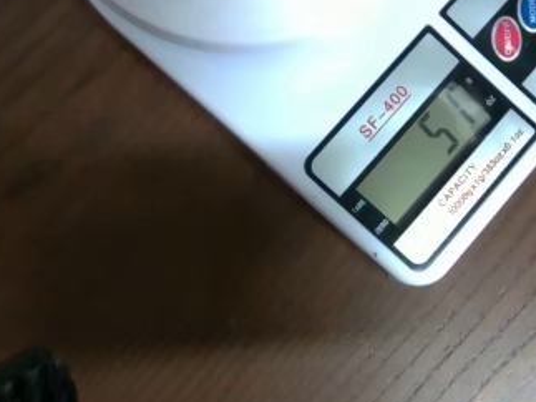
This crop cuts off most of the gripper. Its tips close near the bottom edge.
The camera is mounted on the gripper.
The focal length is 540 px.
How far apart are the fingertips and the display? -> 11.1 cm
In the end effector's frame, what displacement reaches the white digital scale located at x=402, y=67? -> 2.6 cm right, 3.0 cm up, 11.2 cm forward
